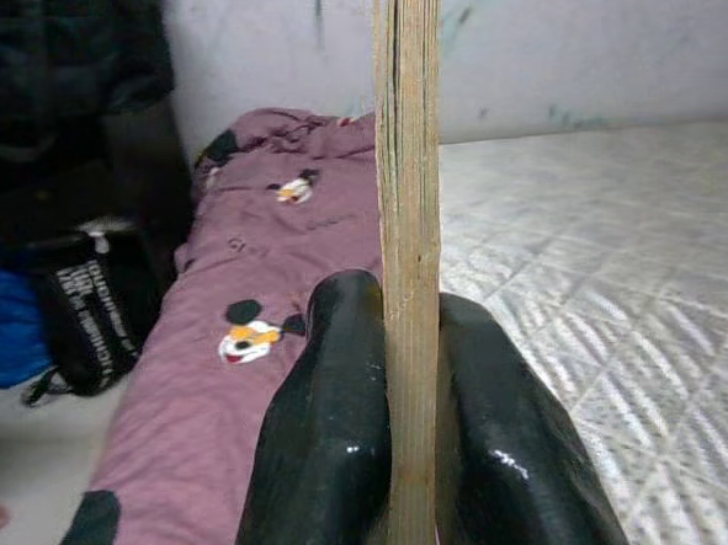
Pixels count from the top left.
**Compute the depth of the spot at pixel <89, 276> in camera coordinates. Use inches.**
Depth: 43.0 in.

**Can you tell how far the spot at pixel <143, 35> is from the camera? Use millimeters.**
I'd say 902 mm.

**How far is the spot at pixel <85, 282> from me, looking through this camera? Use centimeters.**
Roughly 109.3 cm.

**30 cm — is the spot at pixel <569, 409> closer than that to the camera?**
no

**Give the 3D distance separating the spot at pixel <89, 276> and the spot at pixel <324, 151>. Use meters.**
I get 0.594 m.

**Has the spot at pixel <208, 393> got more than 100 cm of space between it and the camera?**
no

